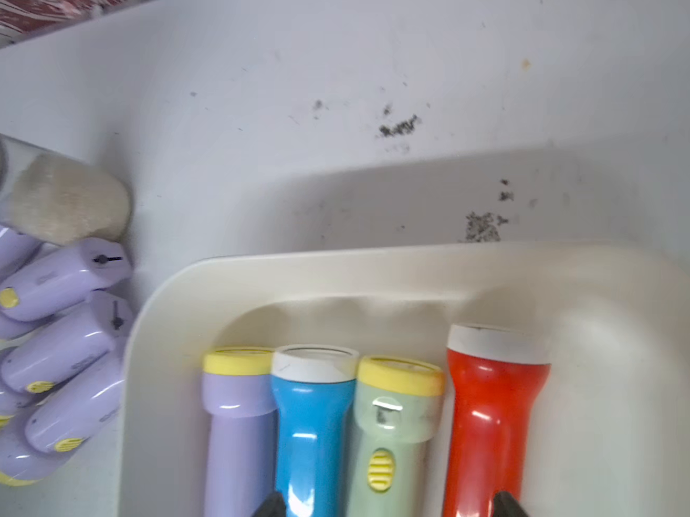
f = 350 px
If the red flashlight near <499, 363> slid steadily leftward across the picture while the blue flashlight near <313, 372> stayed put, would their side-to-side gap shrink at first?
Answer:
yes
Between the claim that the blue flashlight near <313, 372> is further left than the red flashlight near <499, 363> and the claim that the red flashlight near <499, 363> is further left than the blue flashlight near <313, 372>, which is mistaken, the second claim or the first claim?
Answer:
the second claim
